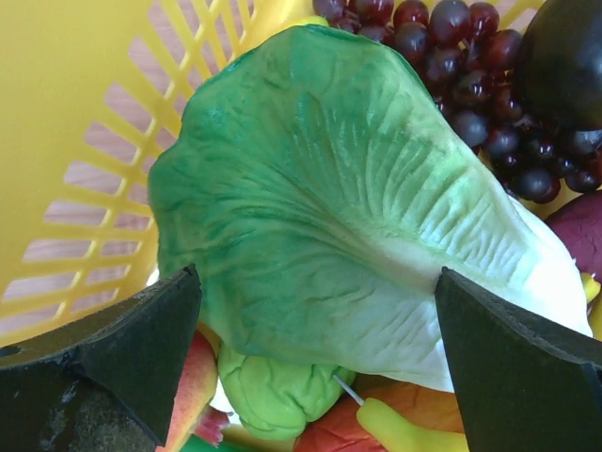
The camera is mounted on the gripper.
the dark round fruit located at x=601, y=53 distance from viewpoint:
155 mm
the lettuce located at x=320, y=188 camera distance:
135 mm
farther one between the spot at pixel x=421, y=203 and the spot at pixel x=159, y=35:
the spot at pixel x=159, y=35
